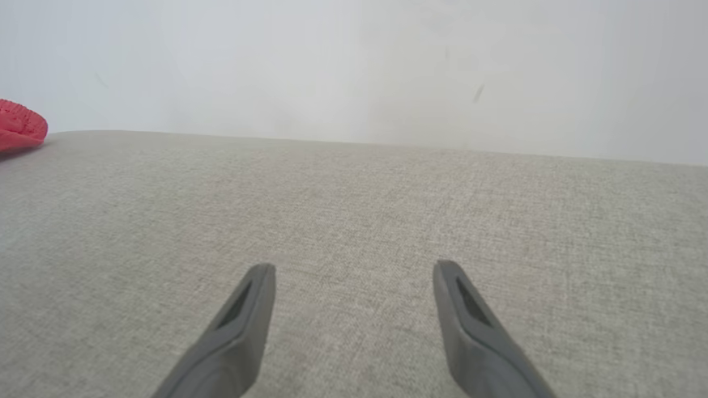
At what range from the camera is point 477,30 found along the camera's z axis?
377mm

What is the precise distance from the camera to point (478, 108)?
1.352 feet

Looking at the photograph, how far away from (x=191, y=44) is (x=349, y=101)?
0.249 m

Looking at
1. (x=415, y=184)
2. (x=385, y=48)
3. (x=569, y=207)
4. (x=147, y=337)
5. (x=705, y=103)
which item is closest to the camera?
(x=147, y=337)

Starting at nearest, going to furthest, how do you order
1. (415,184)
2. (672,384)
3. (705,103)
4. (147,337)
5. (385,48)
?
1. (672,384)
2. (147,337)
3. (415,184)
4. (705,103)
5. (385,48)

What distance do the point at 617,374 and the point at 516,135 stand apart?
0.336 metres

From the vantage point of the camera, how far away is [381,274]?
0.495 ft

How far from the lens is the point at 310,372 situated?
0.114 m

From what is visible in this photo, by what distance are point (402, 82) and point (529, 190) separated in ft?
0.879

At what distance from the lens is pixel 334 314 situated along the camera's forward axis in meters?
0.134

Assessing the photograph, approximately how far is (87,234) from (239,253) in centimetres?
8.9

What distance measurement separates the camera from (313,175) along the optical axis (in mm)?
244

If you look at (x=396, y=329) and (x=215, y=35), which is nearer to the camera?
(x=396, y=329)

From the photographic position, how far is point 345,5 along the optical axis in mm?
428

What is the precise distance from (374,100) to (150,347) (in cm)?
38.6

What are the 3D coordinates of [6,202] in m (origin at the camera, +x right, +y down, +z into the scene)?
(-0.220, 0.002, 0.253)

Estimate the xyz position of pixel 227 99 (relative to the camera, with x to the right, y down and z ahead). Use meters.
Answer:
(-0.179, -0.140, 0.581)

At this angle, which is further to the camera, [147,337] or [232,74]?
[232,74]

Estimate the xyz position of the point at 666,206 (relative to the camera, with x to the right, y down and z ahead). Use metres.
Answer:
(0.144, 0.003, 0.177)

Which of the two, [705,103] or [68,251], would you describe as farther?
[705,103]

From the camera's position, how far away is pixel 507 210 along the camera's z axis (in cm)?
18.6

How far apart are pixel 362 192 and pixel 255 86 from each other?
1.250 ft

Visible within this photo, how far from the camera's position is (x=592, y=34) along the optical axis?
332mm
